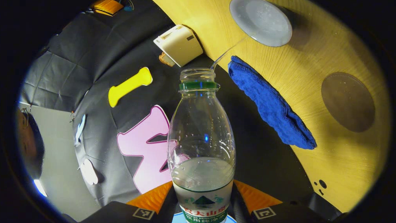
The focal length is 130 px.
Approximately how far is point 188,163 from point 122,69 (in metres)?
0.840

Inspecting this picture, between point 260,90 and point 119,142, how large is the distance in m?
0.616

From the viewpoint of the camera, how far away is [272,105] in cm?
26.2

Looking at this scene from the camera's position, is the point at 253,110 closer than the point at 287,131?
No

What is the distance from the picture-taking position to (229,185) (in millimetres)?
87

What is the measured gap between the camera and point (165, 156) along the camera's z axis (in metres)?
0.404

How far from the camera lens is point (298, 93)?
15.7 centimetres

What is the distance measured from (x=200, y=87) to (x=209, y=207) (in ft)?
0.382

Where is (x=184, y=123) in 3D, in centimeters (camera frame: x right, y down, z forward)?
(-1.0, 1.0, 8.9)

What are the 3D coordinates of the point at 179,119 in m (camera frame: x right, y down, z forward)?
(-0.013, 0.006, 0.092)

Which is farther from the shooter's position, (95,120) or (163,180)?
(95,120)

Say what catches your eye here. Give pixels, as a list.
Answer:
- water bottle [202, 149]

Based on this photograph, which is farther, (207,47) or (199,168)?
(207,47)

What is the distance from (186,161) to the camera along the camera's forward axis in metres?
0.084

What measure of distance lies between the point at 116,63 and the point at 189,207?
99.1 cm

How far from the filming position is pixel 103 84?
2.356 ft

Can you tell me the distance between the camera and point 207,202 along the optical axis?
0.079 metres

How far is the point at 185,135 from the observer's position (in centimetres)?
8.7
